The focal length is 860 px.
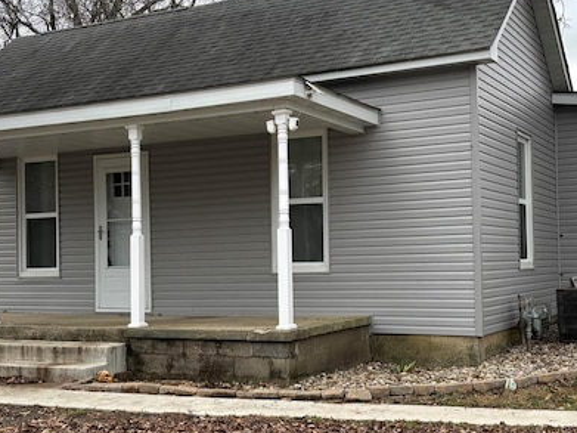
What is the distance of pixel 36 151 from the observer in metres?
12.2

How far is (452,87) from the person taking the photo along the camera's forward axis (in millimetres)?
9922

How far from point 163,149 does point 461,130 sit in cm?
407

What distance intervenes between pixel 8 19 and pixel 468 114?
62.8 feet

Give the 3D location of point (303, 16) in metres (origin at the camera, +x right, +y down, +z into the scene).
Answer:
(0.21, -2.80, 12.18)

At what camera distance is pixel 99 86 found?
11647mm

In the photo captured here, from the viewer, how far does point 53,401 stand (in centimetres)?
786

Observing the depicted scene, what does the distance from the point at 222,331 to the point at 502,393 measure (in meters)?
2.88

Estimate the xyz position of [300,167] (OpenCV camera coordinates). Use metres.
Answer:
(0.15, -0.61, 10.79)

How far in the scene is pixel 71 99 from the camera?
446 inches

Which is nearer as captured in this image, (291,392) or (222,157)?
(291,392)

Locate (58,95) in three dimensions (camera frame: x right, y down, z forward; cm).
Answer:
(-318, -167, 1186)

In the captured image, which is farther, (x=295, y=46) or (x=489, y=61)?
(x=295, y=46)

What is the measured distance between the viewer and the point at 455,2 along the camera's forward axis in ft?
36.0

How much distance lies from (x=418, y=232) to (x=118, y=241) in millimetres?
4395

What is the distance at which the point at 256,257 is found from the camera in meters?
11.0

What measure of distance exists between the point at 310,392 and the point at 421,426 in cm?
178

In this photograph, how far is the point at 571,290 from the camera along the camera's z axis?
446 inches

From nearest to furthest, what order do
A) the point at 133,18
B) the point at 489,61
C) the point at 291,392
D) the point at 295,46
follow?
the point at 291,392
the point at 489,61
the point at 295,46
the point at 133,18

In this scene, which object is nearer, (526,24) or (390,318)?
(390,318)

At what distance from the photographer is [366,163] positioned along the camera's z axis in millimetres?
10312

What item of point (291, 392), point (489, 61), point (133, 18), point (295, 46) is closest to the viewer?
point (291, 392)

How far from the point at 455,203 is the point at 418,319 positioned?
1406 mm
